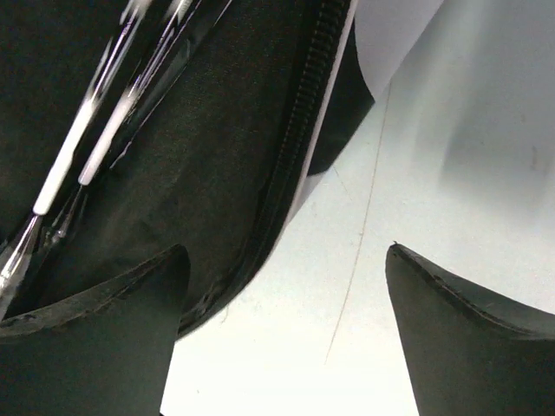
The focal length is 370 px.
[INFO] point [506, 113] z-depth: 15.6 cm
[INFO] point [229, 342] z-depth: 24.3 cm
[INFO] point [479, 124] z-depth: 16.2 cm
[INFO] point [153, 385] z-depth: 11.3 cm
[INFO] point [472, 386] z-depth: 7.9 cm
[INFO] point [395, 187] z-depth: 18.3 cm
